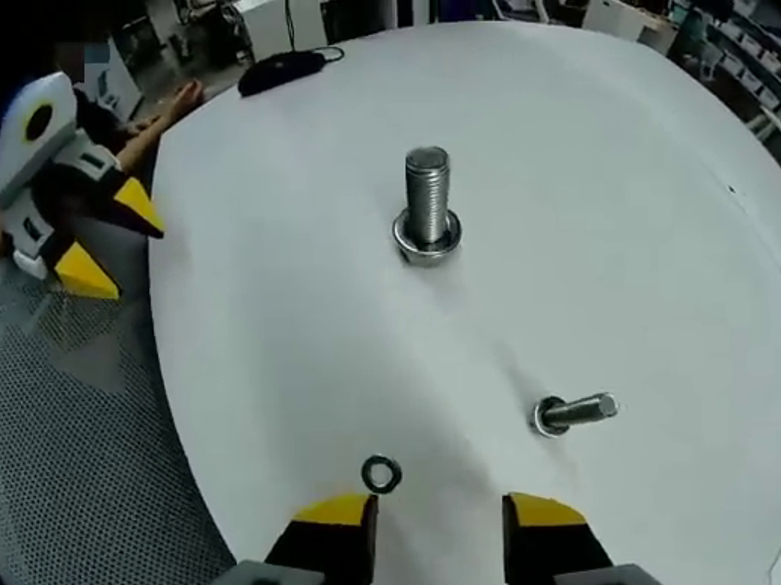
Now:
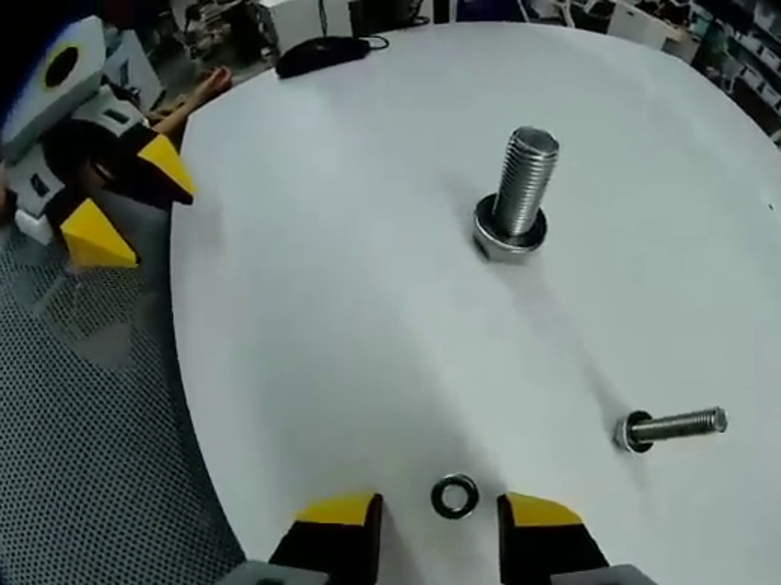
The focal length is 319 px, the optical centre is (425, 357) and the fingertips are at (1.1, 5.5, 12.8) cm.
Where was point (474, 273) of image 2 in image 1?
[396, 278]
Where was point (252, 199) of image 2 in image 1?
[214, 222]
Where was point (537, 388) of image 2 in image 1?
[453, 378]
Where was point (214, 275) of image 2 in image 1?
[186, 294]
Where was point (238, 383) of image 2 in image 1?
[212, 394]
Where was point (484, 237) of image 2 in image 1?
[402, 245]
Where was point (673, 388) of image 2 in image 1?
[597, 374]
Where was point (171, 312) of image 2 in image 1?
[153, 335]
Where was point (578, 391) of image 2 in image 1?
[493, 380]
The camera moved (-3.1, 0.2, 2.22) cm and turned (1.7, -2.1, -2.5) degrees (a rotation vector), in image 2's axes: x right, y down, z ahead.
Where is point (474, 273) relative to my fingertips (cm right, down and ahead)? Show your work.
Match in image 1: (396, 278)
Lens distortion: small
Without the rotation = (396, 278) rotated by (-1.7, 2.1, 2.5) degrees = (411, 287)
Shift in x = 411 - 474 = -63 px
Pixels from centre = 411 - 425 = -14 px
Depth = (focal length * move right - pixels from centre * move ahead) / shift = (319 * (-3.1) - (-14) * 2.22) / (-63) = (-988.9 - (-31.08)) / (-63) = -957.82 / (-63) = 15.2 cm
Right of the camera ~ 2.4 cm
Down from the camera ~ -4.2 cm
Offset = (right, down, depth) - fingertips = (2.4, -4.2, 15.2) - (1.1, 5.5, 12.8) = (1.3, -9.7, 2.4) cm
Between the fingers? no
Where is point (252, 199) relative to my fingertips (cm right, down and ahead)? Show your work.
Match in image 1: (214, 222)
Lens distortion: too large to triangulate
Estimated depth ~ 17.5 cm
Right of the camera ~ -11.8 cm
Down from the camera ~ -10.8 cm
Offset = (right, down, depth) - fingertips = (-11.8, -10.8, 17.5) - (1.1, 5.5, 12.8) = (-12.9, -16.3, 4.7) cm
Between the fingers? no
